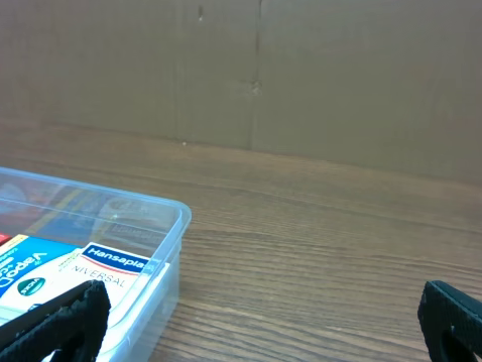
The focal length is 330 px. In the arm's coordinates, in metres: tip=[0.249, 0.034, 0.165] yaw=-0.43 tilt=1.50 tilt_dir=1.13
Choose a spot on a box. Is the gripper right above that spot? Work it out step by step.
Box: pixel (16, 202)
Where the gripper would land: below the image
Error right in the image ≈ -0.227 m
Error up in the image ≈ 0.197 m
Image right, in the arm's axes = (cos(yaw), sin(yaw)) = (cos(-0.43), sin(-0.43)) = (0.909, -0.417)
Image up, in the arm's axes = (-sin(yaw), cos(yaw)) = (0.417, 0.909)
Move = error right × image right + error up × image up = -0.227 × (0.909, -0.417) + 0.197 × (0.417, 0.909) = (-0.124, 0.274) m
Target = tip + move = (0.249, 0.034) + (-0.124, 0.274) = (0.125, 0.308) m
Length of the move = √((-0.124)² + 0.274²) = 0.301 m
Lined up (within 0.02 m)? 0.301 ≥ 0.02, so no
